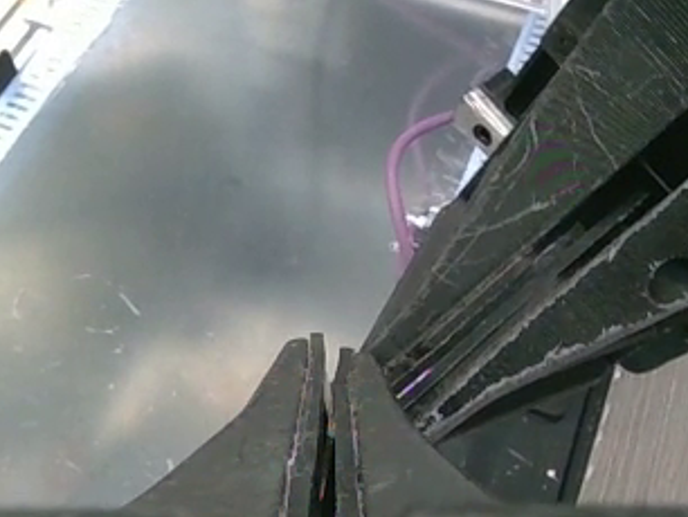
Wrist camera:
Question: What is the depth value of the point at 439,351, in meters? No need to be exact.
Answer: 0.16

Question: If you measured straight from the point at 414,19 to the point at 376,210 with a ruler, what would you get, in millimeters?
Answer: 200

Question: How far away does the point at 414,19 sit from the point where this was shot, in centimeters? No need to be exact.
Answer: 75

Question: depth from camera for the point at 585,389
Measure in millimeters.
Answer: 568

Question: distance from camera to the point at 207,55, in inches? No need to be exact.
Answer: 29

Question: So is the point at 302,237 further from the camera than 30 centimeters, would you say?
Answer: Yes.

